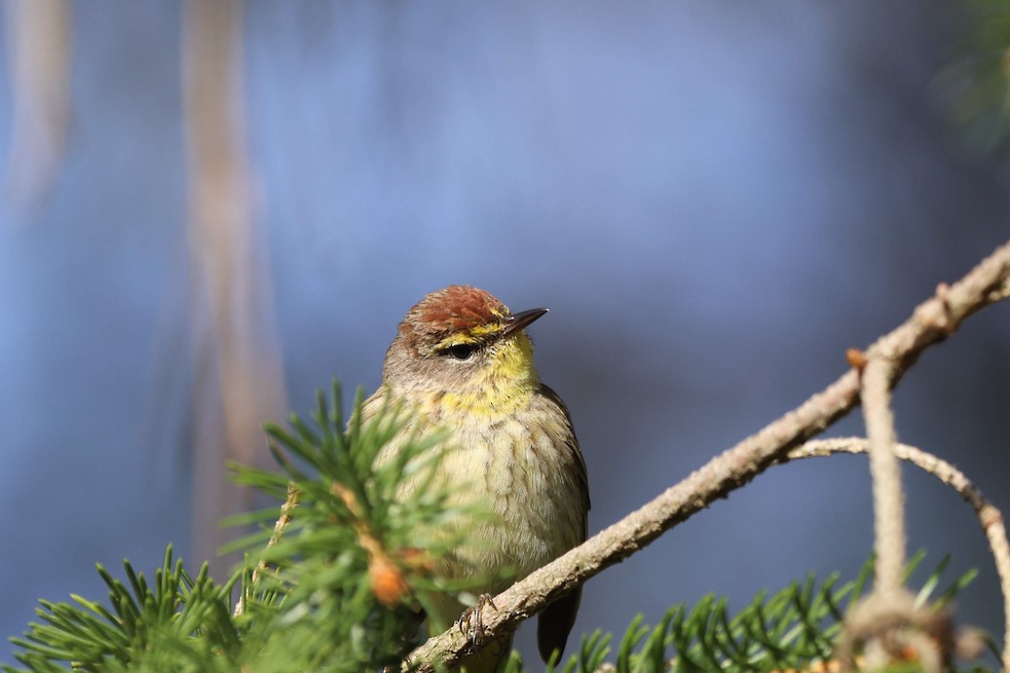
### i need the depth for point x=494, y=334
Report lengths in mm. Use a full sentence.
Looking through the camera, point x=494, y=334 is about 464 millimeters away.

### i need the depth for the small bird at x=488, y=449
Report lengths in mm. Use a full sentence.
Looking through the camera, the small bird at x=488, y=449 is about 429 millimeters away.

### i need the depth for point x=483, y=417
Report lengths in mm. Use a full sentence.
Looking through the camera, point x=483, y=417 is about 442 millimeters away.

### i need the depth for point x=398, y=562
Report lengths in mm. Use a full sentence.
Looking through the camera, point x=398, y=562 is about 245 millimeters away.

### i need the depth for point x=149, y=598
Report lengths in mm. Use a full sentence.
Looking through the camera, point x=149, y=598 is about 258 millimeters away.

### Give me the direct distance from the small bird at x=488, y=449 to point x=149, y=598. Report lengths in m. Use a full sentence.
The distance from the small bird at x=488, y=449 to point x=149, y=598 is 0.182 meters.

